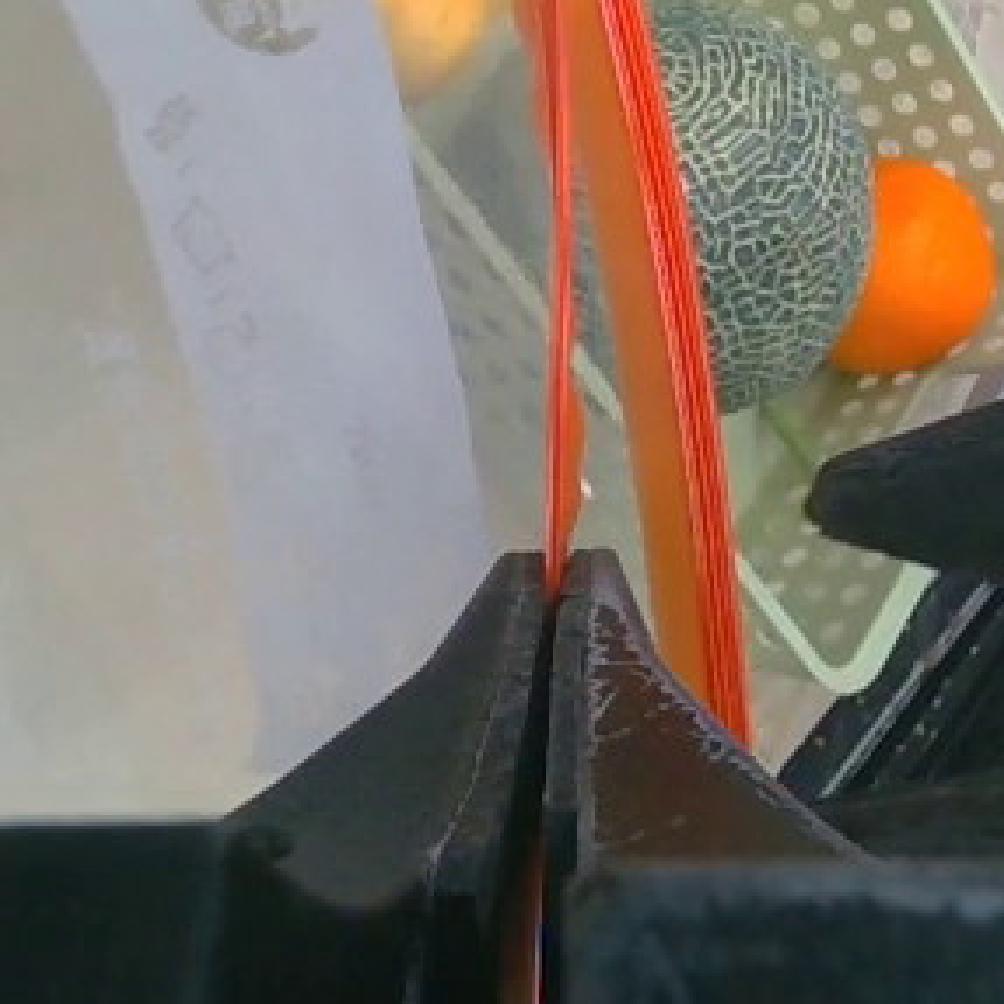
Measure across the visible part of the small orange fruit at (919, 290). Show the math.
True size ≈ 6.8 cm
Endpoints: (901, 369), (947, 175)
Size in the image = sqrt((947 - 901)^2 + (369 - 175)^2) = 199 px
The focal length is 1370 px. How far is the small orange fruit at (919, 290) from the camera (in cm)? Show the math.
Distance = focal length * true size / size in the image = 1370 * 6.8 / 199 = 46.8 cm
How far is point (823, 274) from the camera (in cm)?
34.7
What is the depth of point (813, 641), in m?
0.40
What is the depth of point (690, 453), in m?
0.14
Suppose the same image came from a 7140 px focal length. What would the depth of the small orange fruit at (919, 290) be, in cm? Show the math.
Distance = focal length * true size / size in the image = 7140 * 6.8 / 199 = 244.0 cm
